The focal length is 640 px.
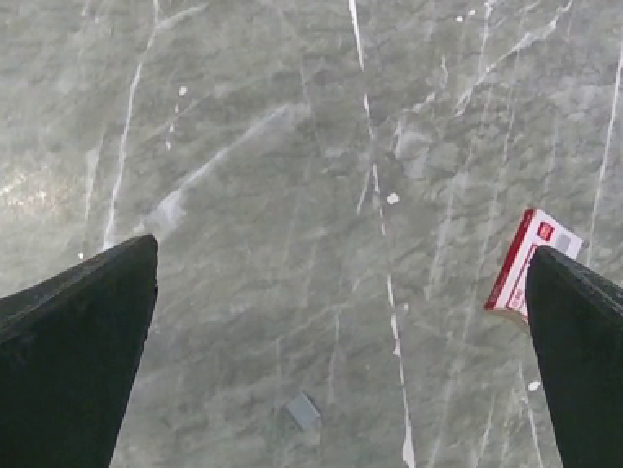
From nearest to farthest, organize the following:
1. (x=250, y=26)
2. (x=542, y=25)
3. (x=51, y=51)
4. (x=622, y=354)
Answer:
(x=622, y=354) < (x=51, y=51) < (x=250, y=26) < (x=542, y=25)

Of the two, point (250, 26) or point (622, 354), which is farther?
point (250, 26)

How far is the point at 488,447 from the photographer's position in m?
0.37

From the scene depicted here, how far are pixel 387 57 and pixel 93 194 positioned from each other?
177mm

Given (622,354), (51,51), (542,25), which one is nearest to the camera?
(622,354)

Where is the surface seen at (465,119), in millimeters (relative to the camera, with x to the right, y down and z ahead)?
(93, -69, 376)

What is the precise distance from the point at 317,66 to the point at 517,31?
5.44 inches

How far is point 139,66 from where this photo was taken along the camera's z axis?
1.066 feet

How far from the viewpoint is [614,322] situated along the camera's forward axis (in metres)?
0.09

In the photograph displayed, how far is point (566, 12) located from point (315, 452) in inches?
12.39

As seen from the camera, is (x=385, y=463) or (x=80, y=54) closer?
(x=80, y=54)

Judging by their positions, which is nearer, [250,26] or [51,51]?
[51,51]

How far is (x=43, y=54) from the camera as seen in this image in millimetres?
313

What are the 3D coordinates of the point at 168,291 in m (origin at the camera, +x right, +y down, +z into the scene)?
(-0.070, 0.028, 0.325)

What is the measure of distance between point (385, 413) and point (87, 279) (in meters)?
0.26

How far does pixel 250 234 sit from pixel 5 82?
0.14 meters

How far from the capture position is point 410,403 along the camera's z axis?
0.36 metres

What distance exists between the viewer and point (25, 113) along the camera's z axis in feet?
1.02

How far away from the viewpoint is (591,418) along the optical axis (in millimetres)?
104

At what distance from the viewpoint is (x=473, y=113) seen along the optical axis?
37.7cm

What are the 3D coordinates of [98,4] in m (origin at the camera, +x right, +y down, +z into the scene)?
(-0.107, -0.116, 0.320)

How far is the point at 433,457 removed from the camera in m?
0.36

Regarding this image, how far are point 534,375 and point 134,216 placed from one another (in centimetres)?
24.6
